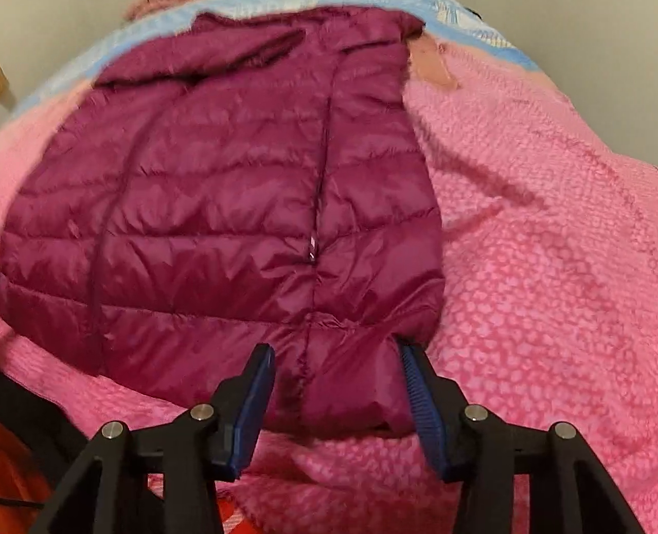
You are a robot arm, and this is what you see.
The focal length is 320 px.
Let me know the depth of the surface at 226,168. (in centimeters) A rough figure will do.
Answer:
Roughly 19 cm.
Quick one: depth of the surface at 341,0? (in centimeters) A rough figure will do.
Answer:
Somewhere near 56 cm.
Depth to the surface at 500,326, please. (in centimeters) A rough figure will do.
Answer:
The camera is 12 cm from the surface at 500,326.
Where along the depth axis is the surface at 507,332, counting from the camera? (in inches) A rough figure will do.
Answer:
Its depth is about 5 in.
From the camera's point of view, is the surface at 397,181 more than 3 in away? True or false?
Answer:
true
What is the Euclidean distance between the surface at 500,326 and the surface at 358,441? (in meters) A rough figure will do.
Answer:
Somewhere around 0.08 m.
